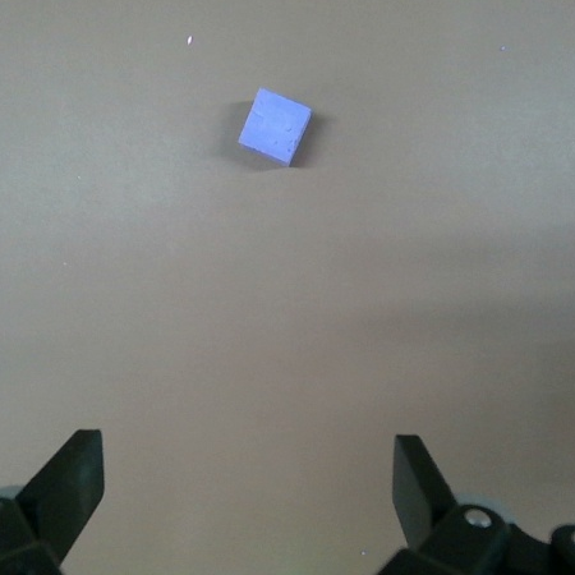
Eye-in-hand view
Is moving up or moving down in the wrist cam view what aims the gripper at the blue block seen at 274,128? up
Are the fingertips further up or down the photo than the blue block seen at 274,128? down
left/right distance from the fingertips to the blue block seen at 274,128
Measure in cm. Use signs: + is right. 0.3
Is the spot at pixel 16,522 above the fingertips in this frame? no
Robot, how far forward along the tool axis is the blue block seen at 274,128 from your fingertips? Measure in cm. 38.0
